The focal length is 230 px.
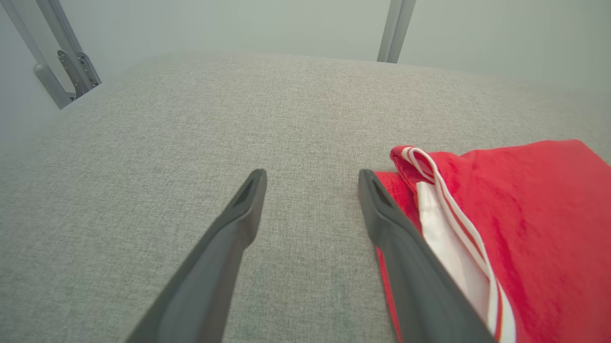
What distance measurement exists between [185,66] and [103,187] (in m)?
0.248

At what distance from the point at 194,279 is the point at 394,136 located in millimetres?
222

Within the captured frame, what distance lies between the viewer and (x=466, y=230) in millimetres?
141

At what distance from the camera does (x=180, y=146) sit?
0.710ft

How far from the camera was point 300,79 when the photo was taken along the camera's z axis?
12.80 inches

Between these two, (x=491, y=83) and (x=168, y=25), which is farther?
(x=168, y=25)

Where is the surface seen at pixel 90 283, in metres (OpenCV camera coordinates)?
(-0.135, 0.076, 0.137)

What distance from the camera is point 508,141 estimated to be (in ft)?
0.788

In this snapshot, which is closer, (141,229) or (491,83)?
(141,229)

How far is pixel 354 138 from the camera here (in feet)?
0.763

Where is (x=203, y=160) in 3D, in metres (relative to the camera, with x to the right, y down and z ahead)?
(-0.090, -0.002, 0.205)

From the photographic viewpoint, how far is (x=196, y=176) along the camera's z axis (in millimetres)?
193

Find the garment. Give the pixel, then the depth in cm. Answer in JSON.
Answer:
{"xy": [525, 229], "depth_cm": 14.5}

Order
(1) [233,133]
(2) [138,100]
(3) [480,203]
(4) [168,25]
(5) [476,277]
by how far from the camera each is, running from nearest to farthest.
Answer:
(5) [476,277]
(3) [480,203]
(1) [233,133]
(2) [138,100]
(4) [168,25]

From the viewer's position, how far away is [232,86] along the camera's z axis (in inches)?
11.91

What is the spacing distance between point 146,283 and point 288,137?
159mm

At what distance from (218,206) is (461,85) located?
1.242 feet

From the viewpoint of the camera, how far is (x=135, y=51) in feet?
2.387
